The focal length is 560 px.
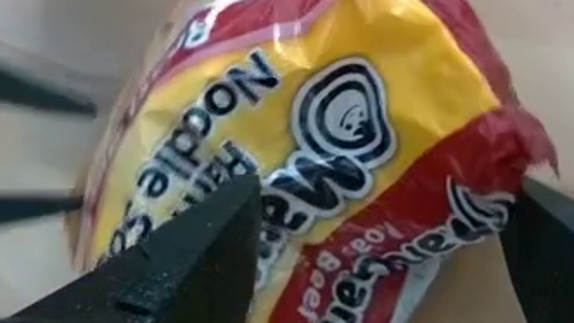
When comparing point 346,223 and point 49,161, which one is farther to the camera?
point 49,161

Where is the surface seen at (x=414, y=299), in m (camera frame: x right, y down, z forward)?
(0.027, 0.029, 0.121)

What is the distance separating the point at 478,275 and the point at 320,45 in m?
0.066

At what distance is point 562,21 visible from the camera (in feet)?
0.410

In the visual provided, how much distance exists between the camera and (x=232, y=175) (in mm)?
114

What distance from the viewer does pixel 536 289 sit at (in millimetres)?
91

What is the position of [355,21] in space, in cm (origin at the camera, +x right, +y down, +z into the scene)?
(1.3, -2.6, 10.3)

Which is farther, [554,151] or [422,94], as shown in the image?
[554,151]

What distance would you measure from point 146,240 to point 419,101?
0.166ft

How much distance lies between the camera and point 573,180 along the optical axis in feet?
0.393

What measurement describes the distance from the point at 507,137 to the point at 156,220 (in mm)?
71

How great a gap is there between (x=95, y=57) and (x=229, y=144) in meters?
0.141

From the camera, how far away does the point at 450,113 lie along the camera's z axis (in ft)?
0.313

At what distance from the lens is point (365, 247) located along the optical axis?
0.112m

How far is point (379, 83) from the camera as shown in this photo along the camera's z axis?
101 mm

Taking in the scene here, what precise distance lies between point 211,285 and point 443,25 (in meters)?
0.059

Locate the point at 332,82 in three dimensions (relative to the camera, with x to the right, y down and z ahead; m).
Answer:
(0.009, -0.015, 0.105)

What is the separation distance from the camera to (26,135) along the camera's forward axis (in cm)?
25.3

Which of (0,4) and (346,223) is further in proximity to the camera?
(0,4)

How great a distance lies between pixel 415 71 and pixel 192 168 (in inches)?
1.92

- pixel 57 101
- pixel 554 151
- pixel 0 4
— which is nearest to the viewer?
pixel 554 151

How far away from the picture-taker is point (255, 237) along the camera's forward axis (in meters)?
0.101

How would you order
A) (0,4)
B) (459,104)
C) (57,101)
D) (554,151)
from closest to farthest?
(459,104)
(554,151)
(57,101)
(0,4)
